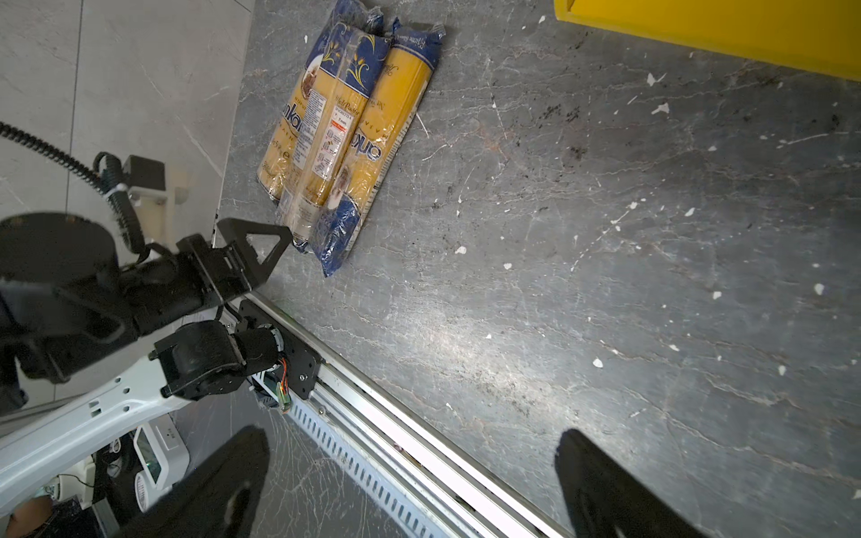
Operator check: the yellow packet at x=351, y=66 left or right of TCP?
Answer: For the yellow packet at x=351, y=66, it's left.
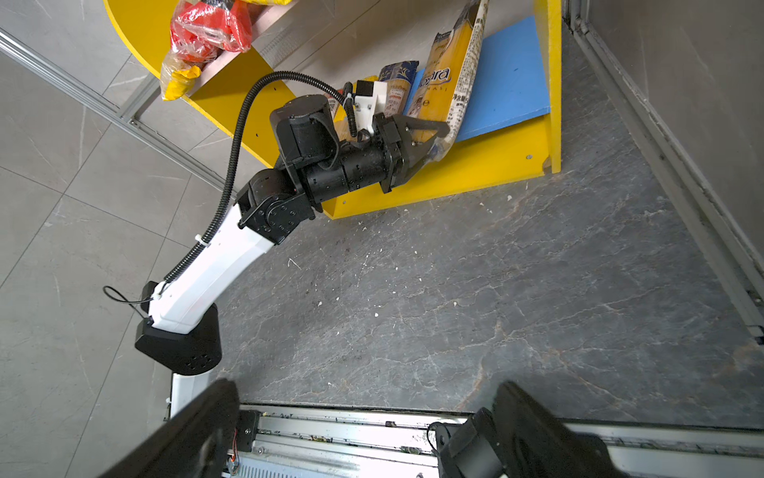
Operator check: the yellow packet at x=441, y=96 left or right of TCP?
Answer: For the yellow packet at x=441, y=96, it's right.
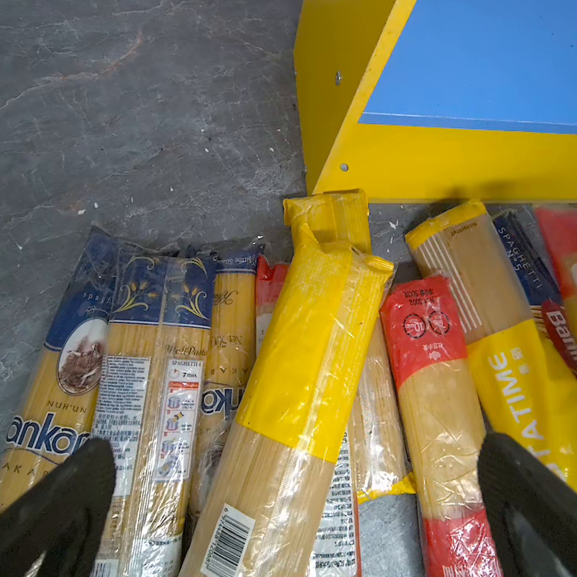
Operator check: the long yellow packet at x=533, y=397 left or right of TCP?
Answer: For the long yellow packet at x=533, y=397, it's right.
